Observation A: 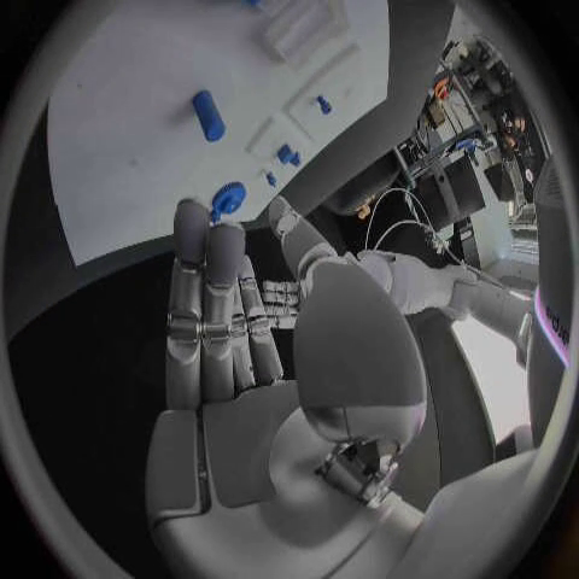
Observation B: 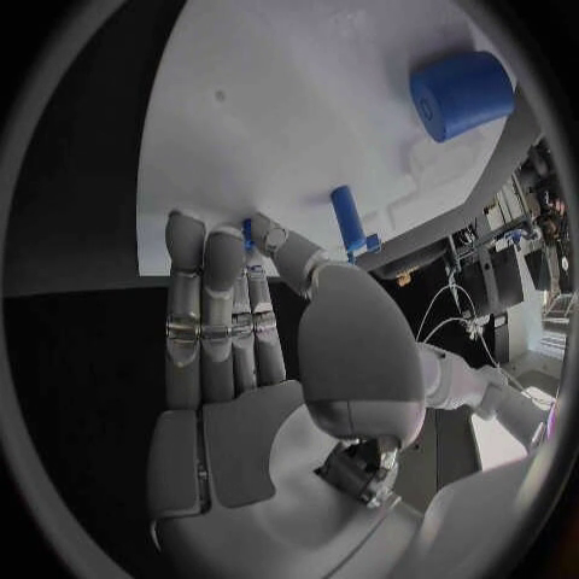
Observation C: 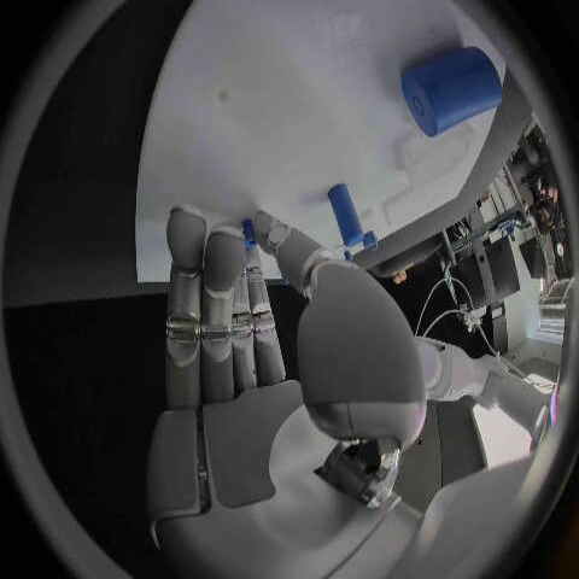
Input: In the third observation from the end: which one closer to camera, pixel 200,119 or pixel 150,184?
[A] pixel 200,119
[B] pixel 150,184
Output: A
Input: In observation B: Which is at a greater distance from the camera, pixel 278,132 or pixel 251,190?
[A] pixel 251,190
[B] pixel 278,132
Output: A
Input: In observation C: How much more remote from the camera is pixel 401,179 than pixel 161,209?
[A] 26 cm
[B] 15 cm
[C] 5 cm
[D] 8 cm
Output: C
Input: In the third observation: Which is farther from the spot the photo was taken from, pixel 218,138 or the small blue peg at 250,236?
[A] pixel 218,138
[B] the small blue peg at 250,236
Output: B
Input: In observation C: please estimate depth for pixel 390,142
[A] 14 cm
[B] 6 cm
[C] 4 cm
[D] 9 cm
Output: D
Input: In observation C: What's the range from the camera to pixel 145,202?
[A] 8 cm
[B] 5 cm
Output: A
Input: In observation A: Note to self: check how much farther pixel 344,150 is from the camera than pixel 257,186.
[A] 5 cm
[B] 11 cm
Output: A
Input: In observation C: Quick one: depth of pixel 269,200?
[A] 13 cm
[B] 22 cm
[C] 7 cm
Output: A
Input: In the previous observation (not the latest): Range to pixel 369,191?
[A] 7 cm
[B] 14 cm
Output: B
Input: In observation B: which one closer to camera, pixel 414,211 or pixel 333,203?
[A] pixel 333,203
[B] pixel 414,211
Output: A
